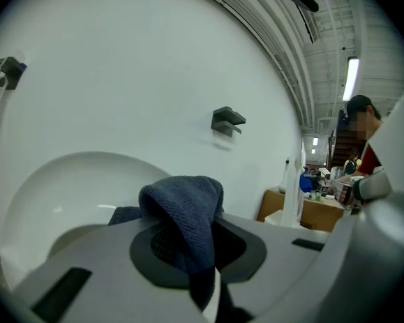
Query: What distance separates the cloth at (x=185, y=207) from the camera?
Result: 72 millimetres.
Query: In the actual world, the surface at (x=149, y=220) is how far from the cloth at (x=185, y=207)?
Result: 33 millimetres.
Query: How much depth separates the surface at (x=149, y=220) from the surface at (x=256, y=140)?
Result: 737 millimetres.
